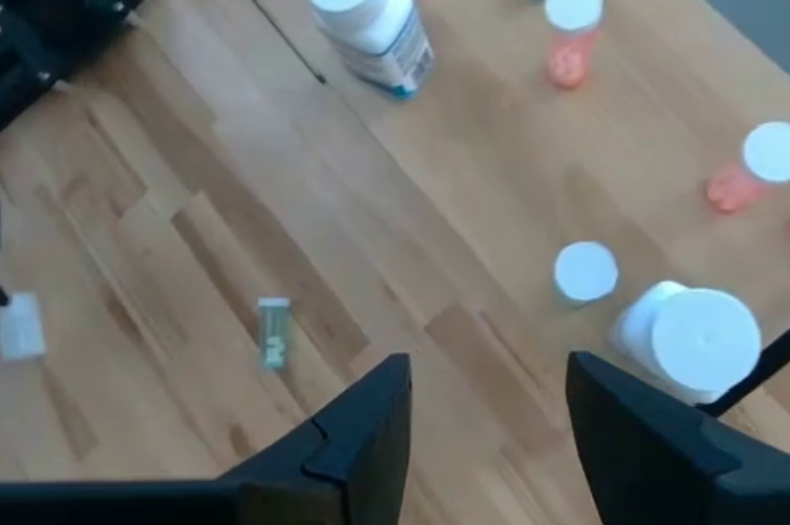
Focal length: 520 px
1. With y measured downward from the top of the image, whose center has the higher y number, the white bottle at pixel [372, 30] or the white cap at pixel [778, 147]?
the white cap
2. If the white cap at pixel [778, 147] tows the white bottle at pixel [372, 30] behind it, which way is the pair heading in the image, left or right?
right
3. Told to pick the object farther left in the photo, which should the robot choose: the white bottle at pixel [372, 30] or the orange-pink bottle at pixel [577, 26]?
the white bottle
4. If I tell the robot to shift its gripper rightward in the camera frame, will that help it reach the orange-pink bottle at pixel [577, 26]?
yes
